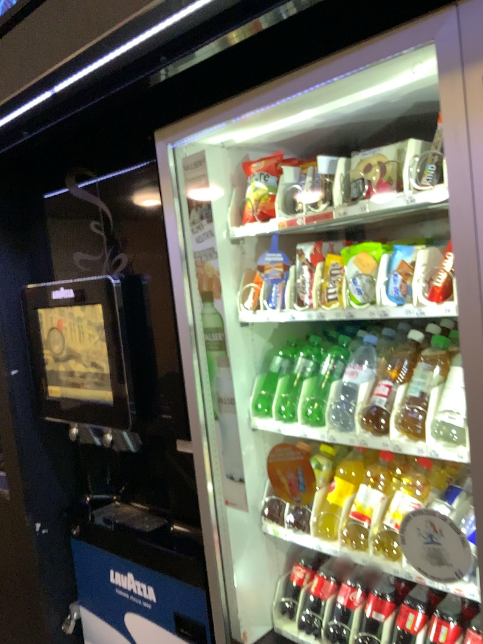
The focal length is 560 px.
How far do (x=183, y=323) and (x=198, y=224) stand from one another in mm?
228

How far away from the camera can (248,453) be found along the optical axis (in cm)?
142

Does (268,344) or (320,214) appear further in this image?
(268,344)

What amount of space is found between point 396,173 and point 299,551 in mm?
990

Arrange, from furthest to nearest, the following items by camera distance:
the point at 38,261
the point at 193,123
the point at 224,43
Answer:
the point at 38,261
the point at 193,123
the point at 224,43

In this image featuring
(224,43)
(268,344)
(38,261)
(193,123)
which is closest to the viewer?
(224,43)

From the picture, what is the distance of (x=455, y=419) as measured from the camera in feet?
3.44

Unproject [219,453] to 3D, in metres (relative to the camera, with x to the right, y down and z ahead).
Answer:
(-0.05, 0.30, 1.30)

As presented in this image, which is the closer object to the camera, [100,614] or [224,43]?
[224,43]

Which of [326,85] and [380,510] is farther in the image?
[380,510]

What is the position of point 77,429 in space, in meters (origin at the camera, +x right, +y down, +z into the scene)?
(-0.51, 0.34, 1.74)

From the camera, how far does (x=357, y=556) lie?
1.25 metres

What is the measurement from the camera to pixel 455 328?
1077 millimetres

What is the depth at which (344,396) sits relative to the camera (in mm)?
1276

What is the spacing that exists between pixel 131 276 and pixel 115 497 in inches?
32.0

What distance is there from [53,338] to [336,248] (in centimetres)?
91

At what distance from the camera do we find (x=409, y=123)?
4.33ft

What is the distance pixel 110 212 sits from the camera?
1487 millimetres

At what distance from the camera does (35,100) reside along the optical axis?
1.10 metres

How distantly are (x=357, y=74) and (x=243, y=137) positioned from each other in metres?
0.32

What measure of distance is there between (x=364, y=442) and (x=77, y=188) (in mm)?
1026

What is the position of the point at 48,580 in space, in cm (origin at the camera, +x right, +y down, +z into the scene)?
(-64, 85, 185)

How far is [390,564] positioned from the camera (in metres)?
1.19
